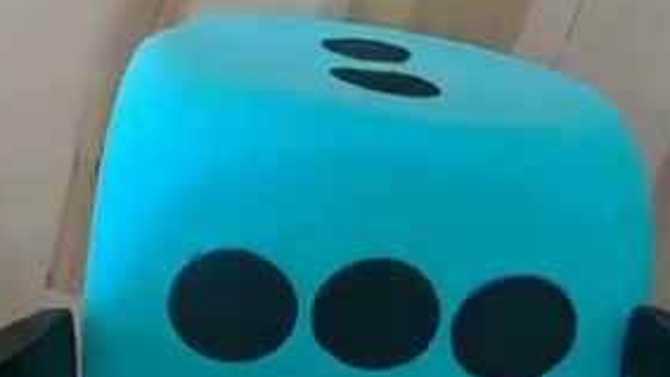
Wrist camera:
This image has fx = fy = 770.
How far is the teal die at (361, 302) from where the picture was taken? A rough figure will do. About 10 cm
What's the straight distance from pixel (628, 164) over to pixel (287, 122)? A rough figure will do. About 5 cm
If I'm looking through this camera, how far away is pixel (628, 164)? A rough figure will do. About 10 cm
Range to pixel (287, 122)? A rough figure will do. About 9 cm
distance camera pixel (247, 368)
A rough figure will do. About 10 cm
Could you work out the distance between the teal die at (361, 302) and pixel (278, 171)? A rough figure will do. About 2 cm
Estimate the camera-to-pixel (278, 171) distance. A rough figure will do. About 9 cm
